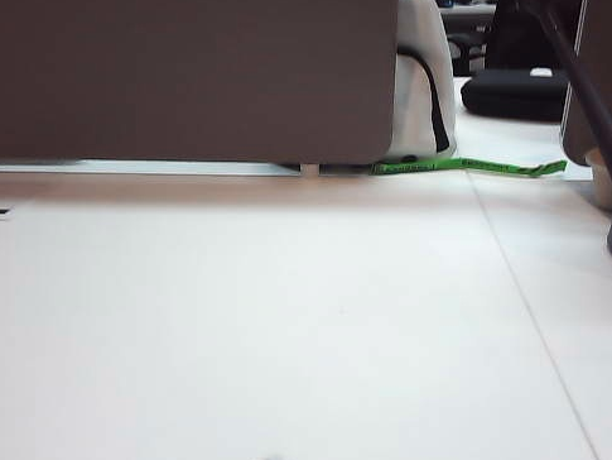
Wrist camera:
The estimated depth of the surface at x=226, y=183 from the camera is 28 inches.
The surface at x=507, y=91 appears at a camera distance of 38 inches.
Comparing how far the surface at x=49, y=247 and the surface at x=235, y=379 are from the camera, the nearer is the surface at x=235, y=379.
In camera coordinates, the surface at x=470, y=142 has a depth of 34 inches.
The surface at x=507, y=91 and the surface at x=470, y=142 are 7 inches apart.
The camera is separated from the surface at x=278, y=240 by 22 inches.
The surface at x=452, y=128 appears at a camera distance of 30 inches.
A straight line from the surface at x=278, y=240 to the surface at x=226, y=183 would be 7 inches long.
